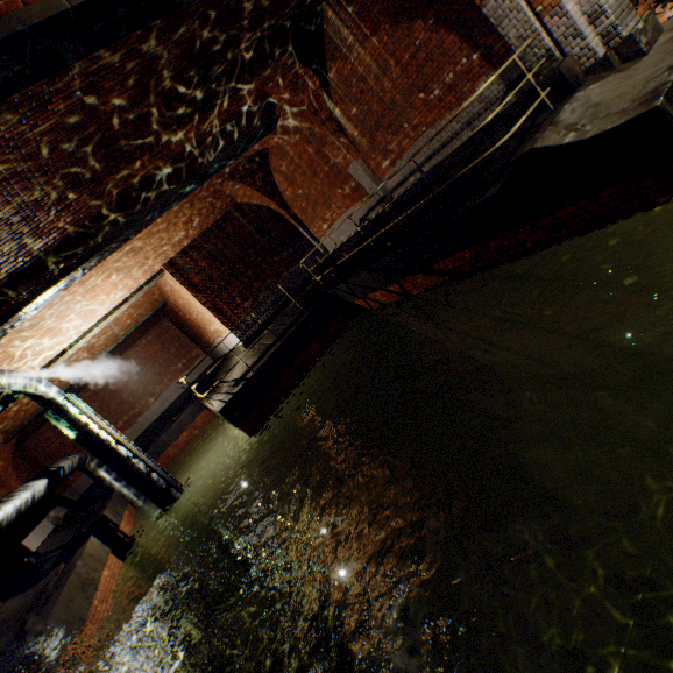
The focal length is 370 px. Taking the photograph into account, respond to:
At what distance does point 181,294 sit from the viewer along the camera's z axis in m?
13.6

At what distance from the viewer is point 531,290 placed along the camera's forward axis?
7074 mm

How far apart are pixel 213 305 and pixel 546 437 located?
10.5 m

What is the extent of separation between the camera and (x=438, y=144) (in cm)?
852

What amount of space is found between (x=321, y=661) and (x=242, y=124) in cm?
1218

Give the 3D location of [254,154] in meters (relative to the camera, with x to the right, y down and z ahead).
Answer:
(-2.68, -5.89, 11.78)

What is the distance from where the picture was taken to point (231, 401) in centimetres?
1051

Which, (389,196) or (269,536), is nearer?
(389,196)

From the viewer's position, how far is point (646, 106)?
420 centimetres

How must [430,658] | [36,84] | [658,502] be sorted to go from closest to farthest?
[36,84]
[658,502]
[430,658]

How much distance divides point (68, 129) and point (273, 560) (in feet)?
42.9

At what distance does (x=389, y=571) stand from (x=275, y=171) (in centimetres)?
1259

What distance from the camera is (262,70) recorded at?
7.59m

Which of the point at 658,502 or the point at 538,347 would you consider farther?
the point at 538,347

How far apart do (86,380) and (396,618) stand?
59.5 ft

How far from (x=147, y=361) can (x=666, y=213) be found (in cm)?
2195

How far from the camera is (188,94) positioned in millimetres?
6333

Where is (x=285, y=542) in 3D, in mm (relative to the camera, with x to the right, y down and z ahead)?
(-1766, 6985, 12813)

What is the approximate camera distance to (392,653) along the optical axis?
7566mm

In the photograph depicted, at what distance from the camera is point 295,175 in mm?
12532

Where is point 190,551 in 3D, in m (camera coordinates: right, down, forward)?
(-6.21, 9.04, 15.72)

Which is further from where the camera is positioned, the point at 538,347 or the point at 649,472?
the point at 538,347

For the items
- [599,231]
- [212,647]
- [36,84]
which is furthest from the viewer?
[212,647]
